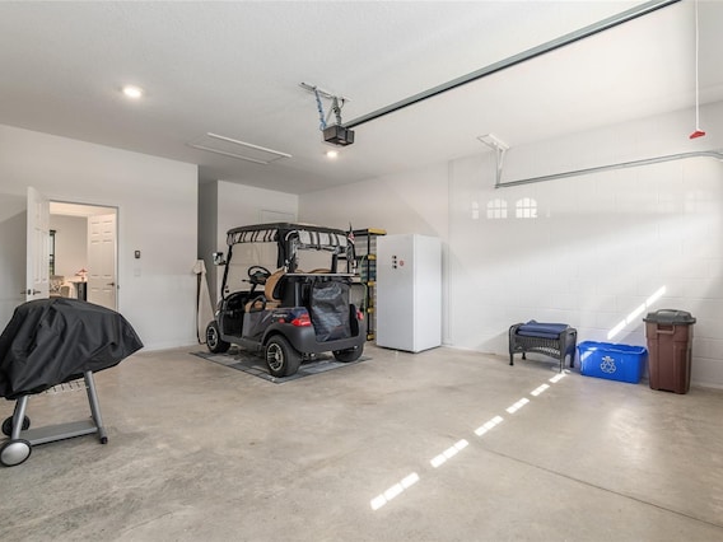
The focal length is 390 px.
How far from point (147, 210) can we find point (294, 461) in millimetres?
4943

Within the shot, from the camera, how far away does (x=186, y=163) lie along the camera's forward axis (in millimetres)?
6294

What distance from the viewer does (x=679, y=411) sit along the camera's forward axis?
3.27 metres

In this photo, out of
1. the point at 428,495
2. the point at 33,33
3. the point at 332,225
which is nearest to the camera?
the point at 428,495

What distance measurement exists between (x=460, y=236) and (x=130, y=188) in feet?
16.3

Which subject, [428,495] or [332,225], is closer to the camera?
[428,495]

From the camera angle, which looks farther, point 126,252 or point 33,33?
point 126,252

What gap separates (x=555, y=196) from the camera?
16.4 feet

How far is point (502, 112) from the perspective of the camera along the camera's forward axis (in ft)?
13.8

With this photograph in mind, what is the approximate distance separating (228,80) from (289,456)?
127 inches

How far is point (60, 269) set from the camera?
9.77m

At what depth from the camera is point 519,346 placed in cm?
489

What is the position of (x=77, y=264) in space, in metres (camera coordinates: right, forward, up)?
(-7.26, 10.01, 0.18)

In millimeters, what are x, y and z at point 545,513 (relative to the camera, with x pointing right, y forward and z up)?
(912, 1907, -1200)

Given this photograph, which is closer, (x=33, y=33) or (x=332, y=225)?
(x=33, y=33)

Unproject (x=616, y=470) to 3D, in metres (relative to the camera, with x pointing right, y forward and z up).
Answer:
(1.54, 2.31, -1.20)

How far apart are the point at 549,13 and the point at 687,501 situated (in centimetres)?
303

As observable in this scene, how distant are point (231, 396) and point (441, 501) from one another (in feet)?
7.84

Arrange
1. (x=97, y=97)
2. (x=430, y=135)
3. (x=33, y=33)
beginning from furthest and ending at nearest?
(x=430, y=135)
(x=97, y=97)
(x=33, y=33)

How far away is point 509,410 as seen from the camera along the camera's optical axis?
3326mm

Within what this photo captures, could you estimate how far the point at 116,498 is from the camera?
2.06 m

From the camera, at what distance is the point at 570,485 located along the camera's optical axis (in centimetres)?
215

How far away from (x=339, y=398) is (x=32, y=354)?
230 centimetres
